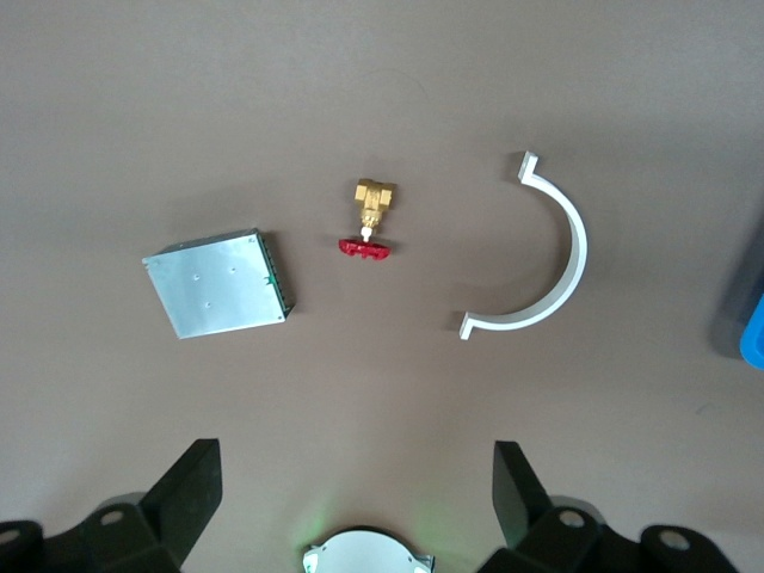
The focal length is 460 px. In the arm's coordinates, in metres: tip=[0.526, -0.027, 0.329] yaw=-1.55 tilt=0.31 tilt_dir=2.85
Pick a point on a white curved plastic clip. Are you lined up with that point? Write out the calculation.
White curved plastic clip: pixel (531, 315)
Going straight down, the gripper lands at: (406, 229)
Offset right in the image ≈ 0.130 m
Offset up in the image ≈ -0.085 m
Image right, in the arm's axes = (cos(yaw), sin(yaw)) = (cos(-1.55), sin(-1.55)) = (0.021, -1.000)
Image up, in the arm's axes = (-sin(yaw), cos(yaw)) = (1.000, 0.021)
Move = offset right × image right + offset up × image up = 0.130 × (0.021, -1.000) + (-0.085) × (1.000, 0.021) = (-0.082, -0.132) m
Goal = tip + move = (0.526, -0.027) + (-0.082, -0.132) = (0.444, -0.159) m
Distance to move = √((-0.082)² + (-0.132)²) = 0.155 m
Lined up (within 0.02 m)? 0.155 ≥ 0.02, so no
